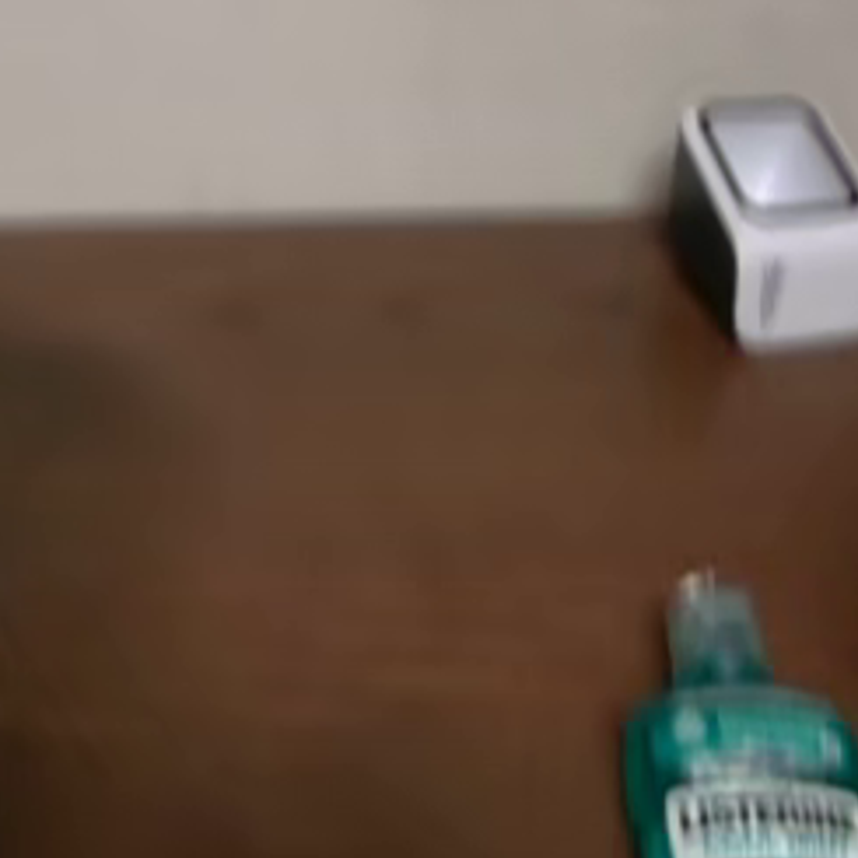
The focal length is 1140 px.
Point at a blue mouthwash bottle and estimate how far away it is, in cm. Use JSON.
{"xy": [747, 775], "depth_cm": 33.2}
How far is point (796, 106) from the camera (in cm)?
61.5
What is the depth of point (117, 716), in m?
0.37
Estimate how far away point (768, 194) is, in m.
0.58
